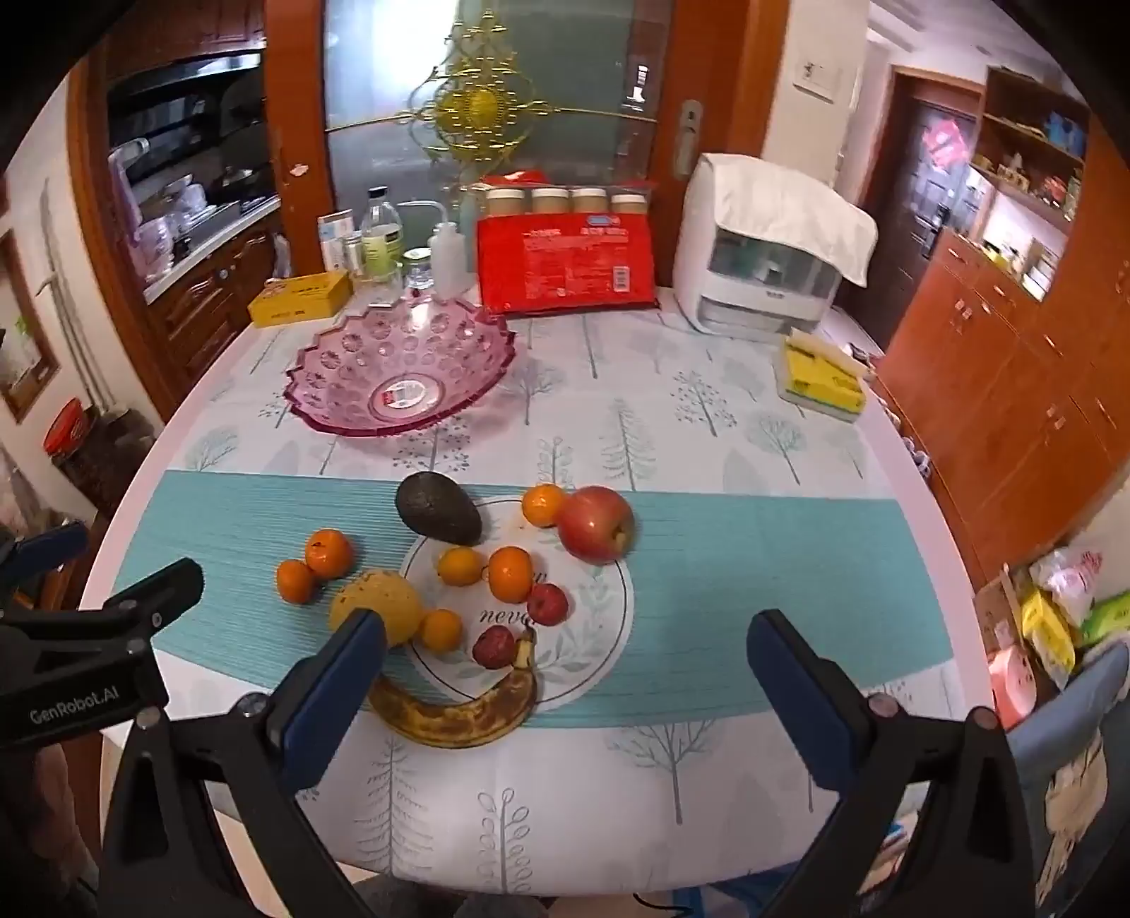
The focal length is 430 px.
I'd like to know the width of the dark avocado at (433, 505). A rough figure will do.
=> 2 in.
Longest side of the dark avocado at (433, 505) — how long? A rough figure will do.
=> 3 in.
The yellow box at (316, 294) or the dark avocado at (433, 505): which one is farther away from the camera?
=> The yellow box.
